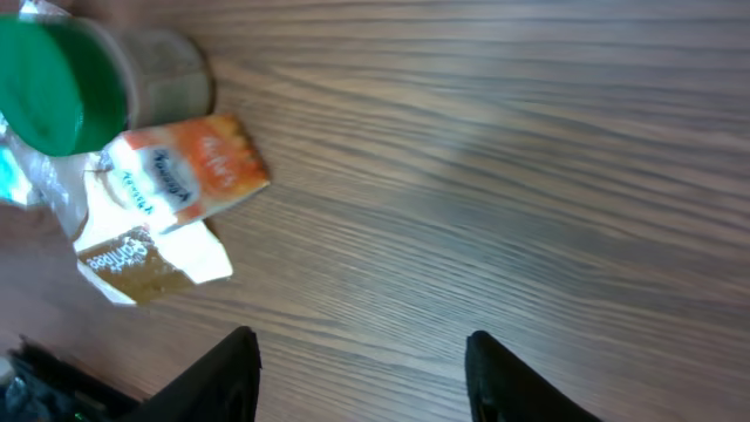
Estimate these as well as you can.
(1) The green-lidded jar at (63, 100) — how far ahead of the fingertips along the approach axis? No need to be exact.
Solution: 11 cm.
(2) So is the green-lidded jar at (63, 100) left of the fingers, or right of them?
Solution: Left.
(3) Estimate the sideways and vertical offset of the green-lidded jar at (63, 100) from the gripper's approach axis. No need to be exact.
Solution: 14 cm left; 4 cm up.
